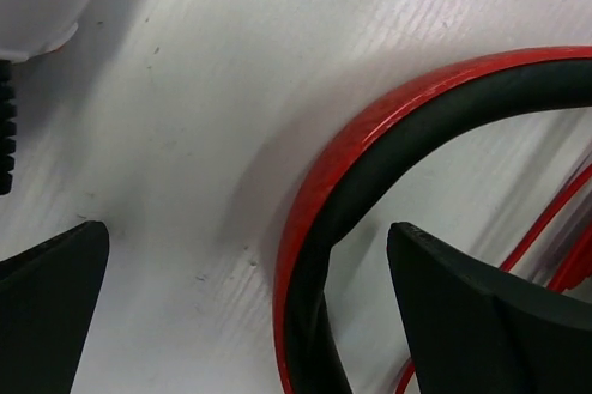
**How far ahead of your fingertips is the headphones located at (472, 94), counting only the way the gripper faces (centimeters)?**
1.1 cm

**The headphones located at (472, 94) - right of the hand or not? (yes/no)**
yes

